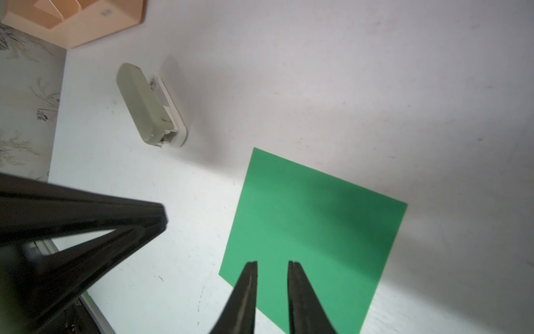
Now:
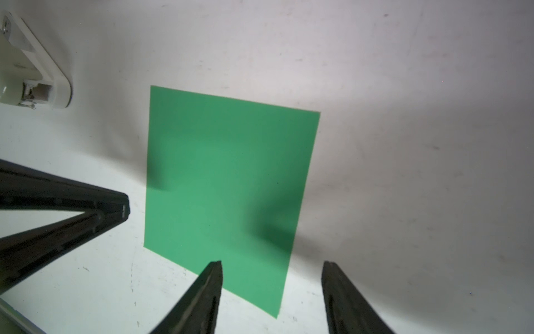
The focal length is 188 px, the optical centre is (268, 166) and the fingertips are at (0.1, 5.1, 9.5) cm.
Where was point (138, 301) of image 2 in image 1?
[201, 322]
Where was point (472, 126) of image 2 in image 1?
out of view
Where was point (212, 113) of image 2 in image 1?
[304, 181]
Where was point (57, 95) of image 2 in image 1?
[178, 139]
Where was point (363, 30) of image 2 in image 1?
[456, 146]
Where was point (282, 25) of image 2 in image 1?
[378, 127]
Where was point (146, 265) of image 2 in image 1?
[216, 291]
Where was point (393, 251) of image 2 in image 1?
out of view
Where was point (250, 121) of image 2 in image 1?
[338, 196]
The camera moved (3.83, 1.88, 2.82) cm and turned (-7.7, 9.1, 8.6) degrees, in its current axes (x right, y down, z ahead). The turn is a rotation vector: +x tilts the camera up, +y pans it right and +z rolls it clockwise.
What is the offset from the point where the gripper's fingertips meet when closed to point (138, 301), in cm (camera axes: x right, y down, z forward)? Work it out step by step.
In image 1: (201, 322)
Lens distortion: small
Without the rotation = (201, 322) rotated by (7.7, -9.1, -8.6) degrees = (196, 301)
Disparity in x = 196 - 138 = 58 px
Pixels from centre = 196 - 268 = -72 px
Depth = (focal length × move right - pixels from centre × move ahead) / disparity = (188 × 3.83 - (-72) × 2.82) / 58 = (720.04 - (-203.04)) / 58 = 923.08 / 58 = 15.9 cm
Right of the camera ≈ -11.1 cm
Down from the camera ≈ 10.8 cm
Offset = (right, down, depth) - fingertips = (-11.1, 10.8, 15.9) - (0.1, 5.1, 9.5) = (-11.2, 5.7, 6.4) cm
Between the fingers? no
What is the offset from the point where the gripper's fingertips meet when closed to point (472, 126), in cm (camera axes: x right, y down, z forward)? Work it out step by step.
In image 1: out of view, so can't triangulate
Depth ≈ 7.6 cm
Right of the camera = (x - centre x) × depth / focal length = (472 - 268) × 7.6 / 188 = 8.2 cm
Down from the camera = (y - centre y) × depth / focal length = (126 - 166) × 7.6 / 188 = -1.6 cm
Offset = (right, down, depth) - fingertips = (8.2, -1.6, 7.6) - (0.1, 5.1, 9.5) = (8.1, -6.7, -1.9) cm
Between the fingers? no
